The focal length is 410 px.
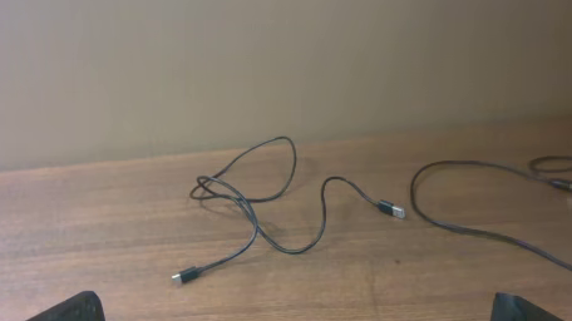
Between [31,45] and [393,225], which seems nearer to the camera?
[393,225]

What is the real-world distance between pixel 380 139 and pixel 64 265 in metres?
0.428

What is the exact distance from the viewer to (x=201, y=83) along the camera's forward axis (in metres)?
0.604

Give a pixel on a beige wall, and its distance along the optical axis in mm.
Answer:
(282, 42), 576 mm

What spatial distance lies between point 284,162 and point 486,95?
32.6 centimetres

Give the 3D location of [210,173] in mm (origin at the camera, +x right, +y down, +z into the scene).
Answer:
(-103, 18, 563)

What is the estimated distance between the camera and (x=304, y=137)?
0.640 metres

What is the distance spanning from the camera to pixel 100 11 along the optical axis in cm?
56.1

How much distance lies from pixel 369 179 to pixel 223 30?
0.288 meters

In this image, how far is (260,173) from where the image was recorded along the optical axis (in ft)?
1.789

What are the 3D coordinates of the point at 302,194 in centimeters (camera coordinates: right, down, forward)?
(2.1, 4.1, 48.6)

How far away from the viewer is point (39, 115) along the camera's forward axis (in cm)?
62.9

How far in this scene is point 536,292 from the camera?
31.1cm

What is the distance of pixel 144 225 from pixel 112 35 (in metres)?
0.282

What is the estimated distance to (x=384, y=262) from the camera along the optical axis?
36.4 centimetres

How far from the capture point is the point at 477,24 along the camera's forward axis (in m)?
0.562

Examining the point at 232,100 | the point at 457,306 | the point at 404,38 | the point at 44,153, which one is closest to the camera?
the point at 457,306

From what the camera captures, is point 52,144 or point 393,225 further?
point 52,144
